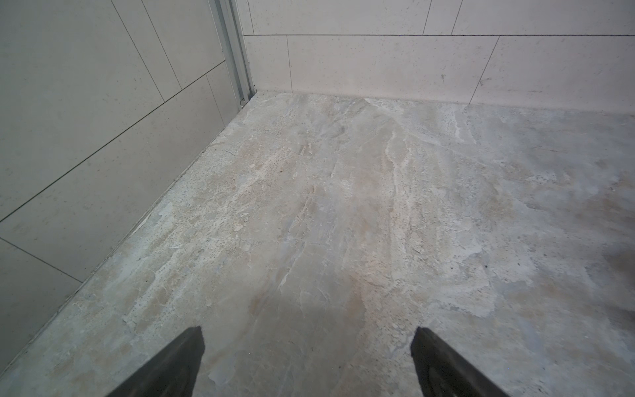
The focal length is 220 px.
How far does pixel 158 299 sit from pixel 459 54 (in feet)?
1.545

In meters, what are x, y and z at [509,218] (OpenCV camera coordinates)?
(0.185, 0.006, 0.202)

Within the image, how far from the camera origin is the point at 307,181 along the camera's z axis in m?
0.250

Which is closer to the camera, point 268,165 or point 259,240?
point 259,240

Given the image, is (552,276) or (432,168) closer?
(552,276)

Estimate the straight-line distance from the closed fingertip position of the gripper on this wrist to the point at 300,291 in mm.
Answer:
80

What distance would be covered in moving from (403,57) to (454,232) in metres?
0.288

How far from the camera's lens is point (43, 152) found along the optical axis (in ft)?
0.660

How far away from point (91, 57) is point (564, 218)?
0.475 metres

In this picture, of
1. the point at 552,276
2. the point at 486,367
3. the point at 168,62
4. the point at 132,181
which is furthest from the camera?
the point at 168,62

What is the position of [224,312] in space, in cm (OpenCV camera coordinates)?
(-6.2, 7.2, 16.8)

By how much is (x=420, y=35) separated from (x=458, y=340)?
0.374 m

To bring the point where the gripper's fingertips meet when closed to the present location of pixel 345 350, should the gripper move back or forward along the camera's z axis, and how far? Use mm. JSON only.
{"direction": "forward", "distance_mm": 53}

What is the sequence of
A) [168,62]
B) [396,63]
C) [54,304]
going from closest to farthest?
[54,304] → [168,62] → [396,63]

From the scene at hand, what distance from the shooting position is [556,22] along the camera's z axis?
281 mm

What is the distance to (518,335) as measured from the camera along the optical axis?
146 mm

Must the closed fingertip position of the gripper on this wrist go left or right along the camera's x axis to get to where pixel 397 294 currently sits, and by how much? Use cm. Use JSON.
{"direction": "right", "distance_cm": 7.0}

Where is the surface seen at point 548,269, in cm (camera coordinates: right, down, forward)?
(18.8, 4.2, 17.1)

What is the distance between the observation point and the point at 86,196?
237 millimetres

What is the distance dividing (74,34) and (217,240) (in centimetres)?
22.8

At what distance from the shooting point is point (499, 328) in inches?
5.88

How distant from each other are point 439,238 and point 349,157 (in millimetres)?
132

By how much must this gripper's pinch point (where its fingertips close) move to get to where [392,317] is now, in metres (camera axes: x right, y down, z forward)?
(0.062, 0.020, 0.064)

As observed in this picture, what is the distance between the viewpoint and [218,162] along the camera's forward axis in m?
0.285

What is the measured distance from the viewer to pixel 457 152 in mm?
264

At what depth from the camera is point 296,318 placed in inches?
6.37

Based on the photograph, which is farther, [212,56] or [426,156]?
[212,56]
